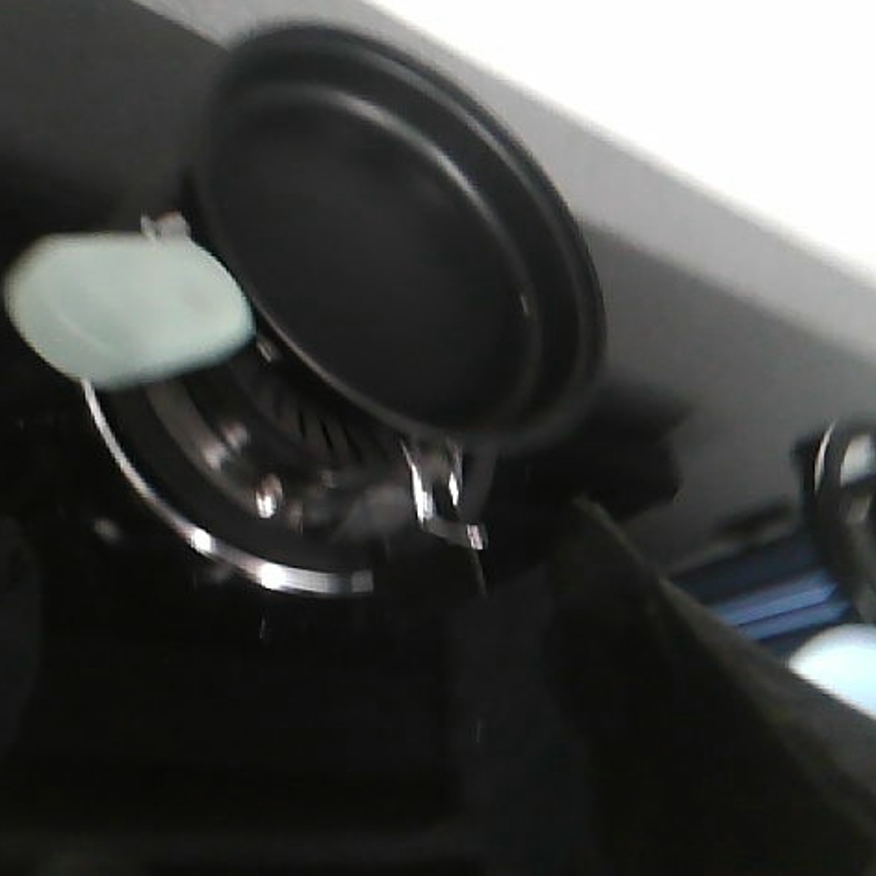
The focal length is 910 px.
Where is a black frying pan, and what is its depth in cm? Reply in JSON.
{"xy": [398, 240], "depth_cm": 33.2}
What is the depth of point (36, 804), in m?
0.244
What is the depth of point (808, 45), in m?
0.558
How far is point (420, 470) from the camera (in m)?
0.285
